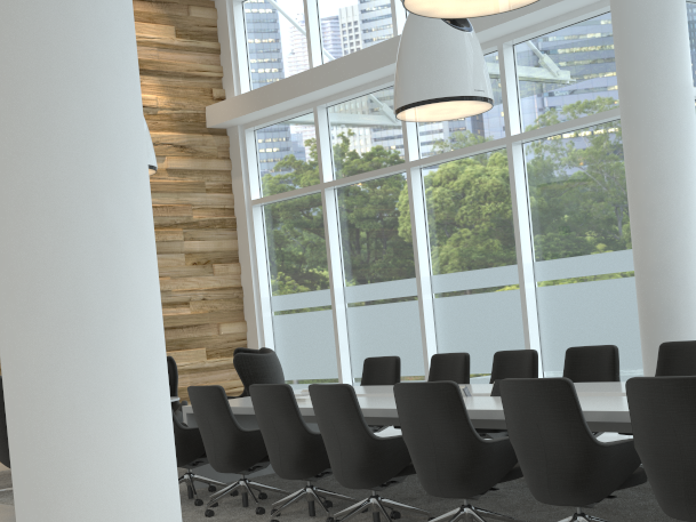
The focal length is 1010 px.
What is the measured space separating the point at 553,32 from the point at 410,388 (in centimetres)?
651

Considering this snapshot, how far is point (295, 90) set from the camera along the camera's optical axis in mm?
13326

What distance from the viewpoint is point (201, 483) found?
343 inches

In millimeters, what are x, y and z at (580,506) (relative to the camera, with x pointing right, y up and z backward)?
(1183, -1251, -5075)

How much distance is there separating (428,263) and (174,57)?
494 cm

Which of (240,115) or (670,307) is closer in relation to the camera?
(670,307)

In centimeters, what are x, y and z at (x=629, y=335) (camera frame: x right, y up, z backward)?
(287, -76, -1028)

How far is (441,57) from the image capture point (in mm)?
8589

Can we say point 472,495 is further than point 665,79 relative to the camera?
No

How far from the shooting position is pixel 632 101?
9124 mm

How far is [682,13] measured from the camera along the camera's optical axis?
359 inches

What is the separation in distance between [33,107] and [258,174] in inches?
428

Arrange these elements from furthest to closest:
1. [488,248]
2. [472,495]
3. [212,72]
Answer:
[212,72]
[488,248]
[472,495]

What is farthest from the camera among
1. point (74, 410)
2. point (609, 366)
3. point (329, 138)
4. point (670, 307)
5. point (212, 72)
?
point (212, 72)

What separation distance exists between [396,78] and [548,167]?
2.82 m

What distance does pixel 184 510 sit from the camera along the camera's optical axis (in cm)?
769

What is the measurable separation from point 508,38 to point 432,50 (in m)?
2.87

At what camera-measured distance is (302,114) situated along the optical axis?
14.0 meters

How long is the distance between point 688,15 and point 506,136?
2338mm

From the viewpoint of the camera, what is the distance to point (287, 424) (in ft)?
21.8

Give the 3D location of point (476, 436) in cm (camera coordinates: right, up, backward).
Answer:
(69, -94, -537)

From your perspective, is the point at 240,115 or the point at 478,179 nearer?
the point at 478,179

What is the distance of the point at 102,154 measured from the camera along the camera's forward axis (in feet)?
13.1
